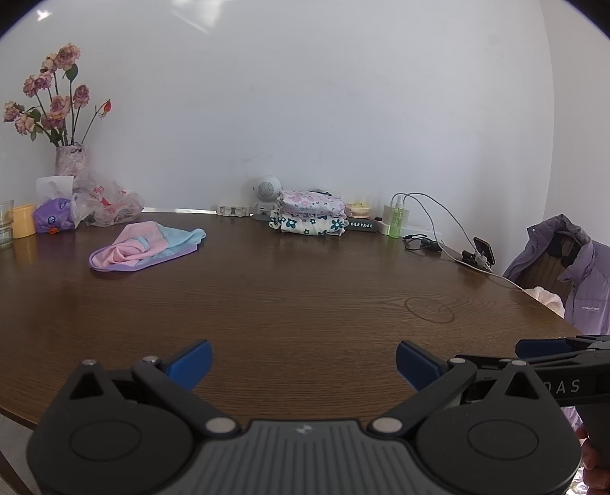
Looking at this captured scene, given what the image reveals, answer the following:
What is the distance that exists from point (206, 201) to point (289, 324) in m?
0.671

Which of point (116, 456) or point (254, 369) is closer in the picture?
point (116, 456)

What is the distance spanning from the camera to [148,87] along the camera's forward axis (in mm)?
659

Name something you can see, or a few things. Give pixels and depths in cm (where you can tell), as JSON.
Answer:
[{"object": "purple jacket", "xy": [572, 267]}, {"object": "yellow cup", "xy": [24, 225]}, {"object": "brown wooden table", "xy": [305, 297], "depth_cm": 36.9}]

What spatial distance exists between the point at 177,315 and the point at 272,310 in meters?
0.110

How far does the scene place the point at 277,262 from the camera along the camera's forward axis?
482mm

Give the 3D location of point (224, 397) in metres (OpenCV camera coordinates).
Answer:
(-0.060, 0.092, 0.193)

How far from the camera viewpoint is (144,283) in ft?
1.129

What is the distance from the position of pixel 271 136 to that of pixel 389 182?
0.413 m

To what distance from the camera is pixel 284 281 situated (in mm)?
409

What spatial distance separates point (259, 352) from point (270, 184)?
62.4 cm

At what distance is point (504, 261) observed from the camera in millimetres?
1066

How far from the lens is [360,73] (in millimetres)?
736

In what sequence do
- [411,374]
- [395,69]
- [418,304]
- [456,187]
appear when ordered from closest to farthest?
[411,374], [418,304], [395,69], [456,187]

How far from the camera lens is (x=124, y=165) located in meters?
0.742

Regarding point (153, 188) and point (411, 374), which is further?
point (153, 188)

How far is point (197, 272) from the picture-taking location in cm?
40.2

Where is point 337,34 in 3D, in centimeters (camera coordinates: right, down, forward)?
(10.7, -79.2, 67.2)
